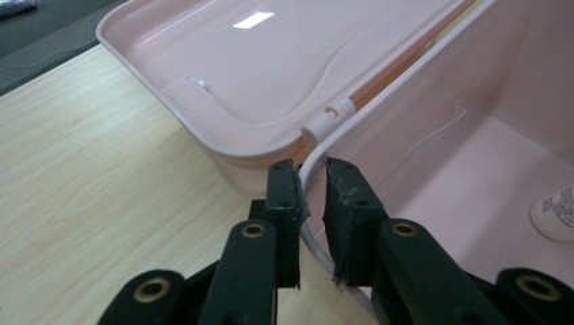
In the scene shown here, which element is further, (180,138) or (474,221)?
(180,138)

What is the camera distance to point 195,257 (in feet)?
0.692

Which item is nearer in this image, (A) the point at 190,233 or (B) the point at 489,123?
(A) the point at 190,233

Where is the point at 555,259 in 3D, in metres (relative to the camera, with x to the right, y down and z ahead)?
(0.179, 0.064, 0.194)

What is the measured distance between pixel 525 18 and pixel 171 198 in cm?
26.7

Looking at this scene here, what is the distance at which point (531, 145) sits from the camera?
23.0 cm

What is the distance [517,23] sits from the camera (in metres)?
0.173

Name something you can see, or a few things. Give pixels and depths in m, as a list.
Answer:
- small white bottle (557, 213): 0.193 m

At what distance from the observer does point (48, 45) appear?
128.1cm

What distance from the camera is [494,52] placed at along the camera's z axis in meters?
0.183

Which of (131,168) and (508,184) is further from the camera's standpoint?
(131,168)

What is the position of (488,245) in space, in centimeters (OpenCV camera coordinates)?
(13.7, 5.7, 19.9)

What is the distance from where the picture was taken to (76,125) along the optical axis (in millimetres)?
273

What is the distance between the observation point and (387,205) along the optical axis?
214 mm

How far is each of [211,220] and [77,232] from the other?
0.104 m

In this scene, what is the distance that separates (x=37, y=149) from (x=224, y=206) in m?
0.185

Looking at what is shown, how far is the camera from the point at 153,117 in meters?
0.273

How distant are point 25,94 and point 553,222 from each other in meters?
0.467
